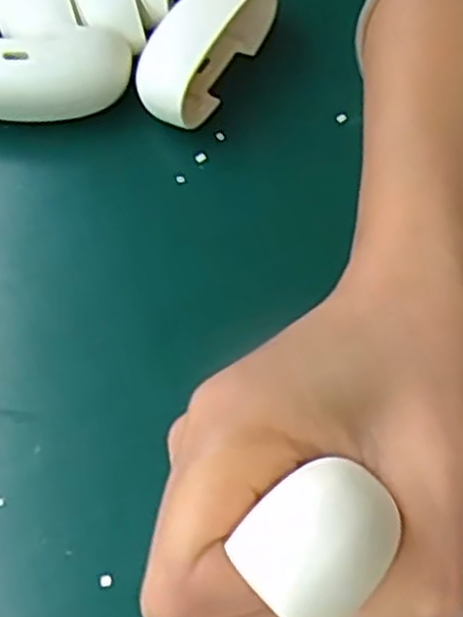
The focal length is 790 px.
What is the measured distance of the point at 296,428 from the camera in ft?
0.52

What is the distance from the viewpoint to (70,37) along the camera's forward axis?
10.71 inches

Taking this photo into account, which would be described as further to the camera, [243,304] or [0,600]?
[243,304]

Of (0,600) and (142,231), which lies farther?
(142,231)

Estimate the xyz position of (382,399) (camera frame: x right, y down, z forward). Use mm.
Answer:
(32, 19, 165)

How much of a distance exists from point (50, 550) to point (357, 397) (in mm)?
105

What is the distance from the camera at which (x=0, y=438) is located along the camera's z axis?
0.24 metres

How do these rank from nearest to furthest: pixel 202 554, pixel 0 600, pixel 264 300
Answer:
pixel 202 554 < pixel 0 600 < pixel 264 300

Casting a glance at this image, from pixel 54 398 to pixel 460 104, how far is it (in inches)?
5.91

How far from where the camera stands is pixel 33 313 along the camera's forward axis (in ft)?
0.84

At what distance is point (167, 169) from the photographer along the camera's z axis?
27.4 cm

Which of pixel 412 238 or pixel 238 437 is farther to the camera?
pixel 412 238

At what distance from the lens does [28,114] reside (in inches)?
10.95

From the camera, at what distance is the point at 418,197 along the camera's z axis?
0.20m

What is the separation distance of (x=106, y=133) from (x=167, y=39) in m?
0.04

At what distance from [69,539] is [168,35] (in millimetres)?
168

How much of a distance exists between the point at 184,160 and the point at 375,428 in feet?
0.47

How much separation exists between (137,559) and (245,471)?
0.08m

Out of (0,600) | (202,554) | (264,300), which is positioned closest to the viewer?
(202,554)

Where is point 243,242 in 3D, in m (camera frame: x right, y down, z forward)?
(0.004, -0.023, 0.266)

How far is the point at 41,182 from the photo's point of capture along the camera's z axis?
0.914ft

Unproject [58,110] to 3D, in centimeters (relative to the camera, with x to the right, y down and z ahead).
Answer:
(-6.0, -7.0, 27.7)

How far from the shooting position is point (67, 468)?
0.23 m
